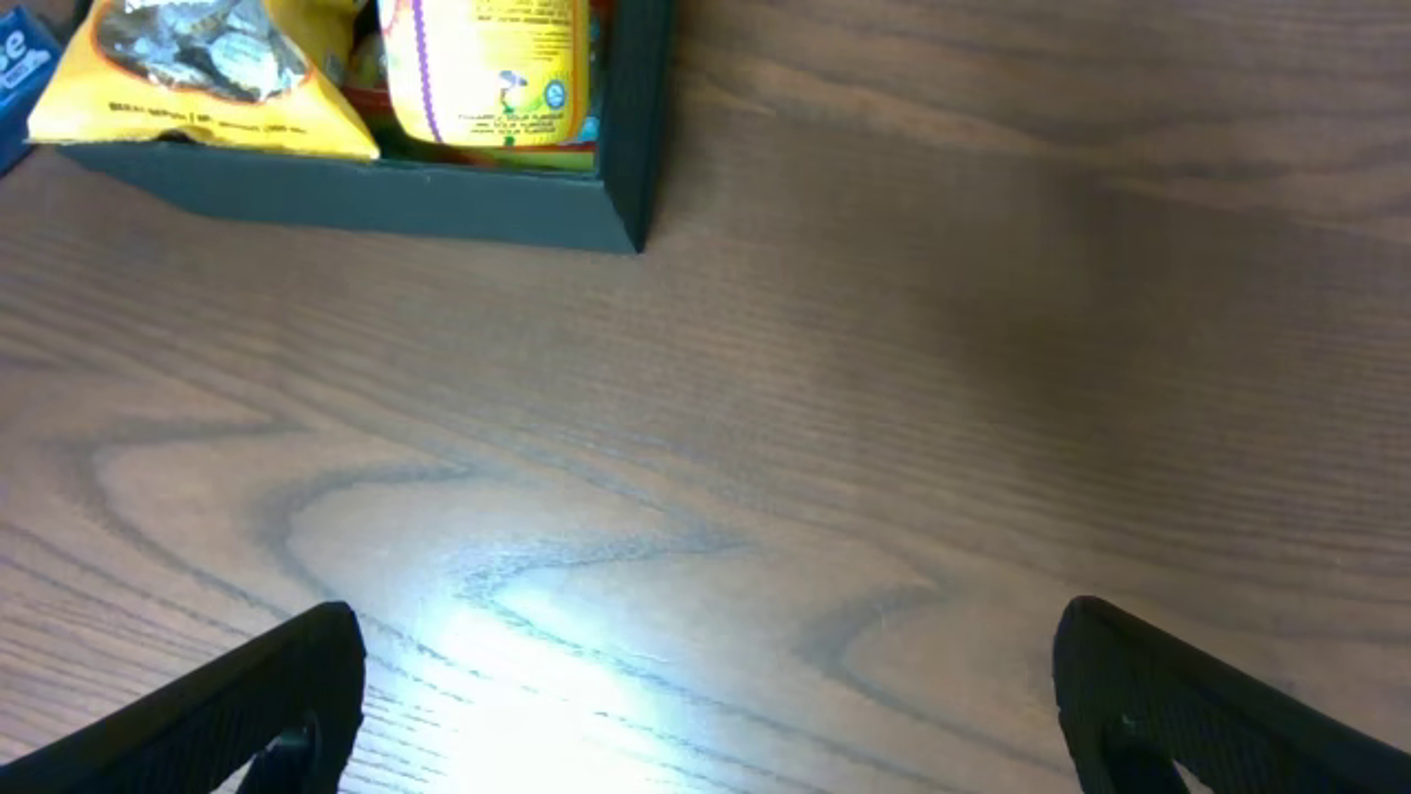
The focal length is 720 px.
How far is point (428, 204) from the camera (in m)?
0.26
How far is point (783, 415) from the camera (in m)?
0.29
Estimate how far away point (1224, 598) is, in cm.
27.2
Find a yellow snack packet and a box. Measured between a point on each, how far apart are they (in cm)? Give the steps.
Yellow snack packet: pixel (488, 56), depth ~ 20.5 cm
Box: pixel (541, 208), depth ~ 25.6 cm
Offset across the image ~ 3.1 cm
Depth offset = 25.6 - 20.5 = 5.1 cm
Straight-line distance = sqrt(offset across the image**2 + depth offset**2) = sqrt(3.1**2 + 5.1**2) = 6.0 cm
